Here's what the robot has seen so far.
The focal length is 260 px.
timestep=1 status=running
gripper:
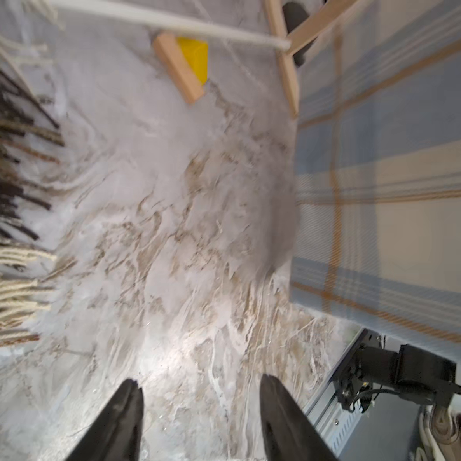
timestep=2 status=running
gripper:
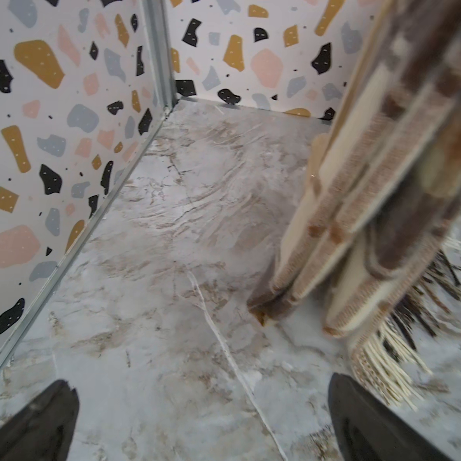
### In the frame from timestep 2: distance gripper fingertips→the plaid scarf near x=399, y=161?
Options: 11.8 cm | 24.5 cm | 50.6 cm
11.8 cm

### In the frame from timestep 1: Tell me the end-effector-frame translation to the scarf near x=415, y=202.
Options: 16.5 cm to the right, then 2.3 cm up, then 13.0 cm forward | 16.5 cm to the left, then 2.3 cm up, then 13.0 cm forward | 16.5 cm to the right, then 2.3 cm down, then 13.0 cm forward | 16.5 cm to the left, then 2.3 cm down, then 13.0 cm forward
16.5 cm to the right, then 2.3 cm up, then 13.0 cm forward

